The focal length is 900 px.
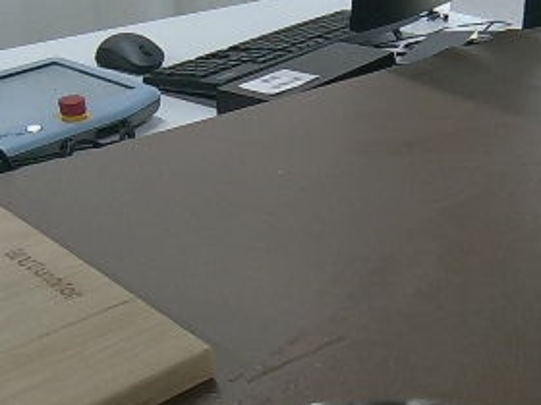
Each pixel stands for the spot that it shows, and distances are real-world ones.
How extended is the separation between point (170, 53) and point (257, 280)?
2.902 feet

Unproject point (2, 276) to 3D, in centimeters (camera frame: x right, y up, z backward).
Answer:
(-14.2, -4.0, -48.3)

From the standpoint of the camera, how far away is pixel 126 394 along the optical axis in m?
0.388

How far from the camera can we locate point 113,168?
2.175ft

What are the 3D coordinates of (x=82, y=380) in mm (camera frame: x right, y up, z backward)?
(-83, -79, -394)

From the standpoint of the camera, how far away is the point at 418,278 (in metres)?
0.505

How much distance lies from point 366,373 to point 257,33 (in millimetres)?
1071

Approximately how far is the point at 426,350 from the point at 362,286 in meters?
0.071

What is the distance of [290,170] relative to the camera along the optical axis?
0.656 meters

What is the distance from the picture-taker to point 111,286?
46.9 cm

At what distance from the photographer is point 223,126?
74.5cm

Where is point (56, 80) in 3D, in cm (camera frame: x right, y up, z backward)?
(-25.6, 14.6, -111.5)

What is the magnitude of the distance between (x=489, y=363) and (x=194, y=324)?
15.2 cm

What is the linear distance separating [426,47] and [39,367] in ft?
2.720

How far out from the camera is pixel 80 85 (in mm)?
1097

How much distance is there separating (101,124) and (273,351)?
590 mm

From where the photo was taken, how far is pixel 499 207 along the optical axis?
0.589 metres

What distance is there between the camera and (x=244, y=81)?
3.209 ft
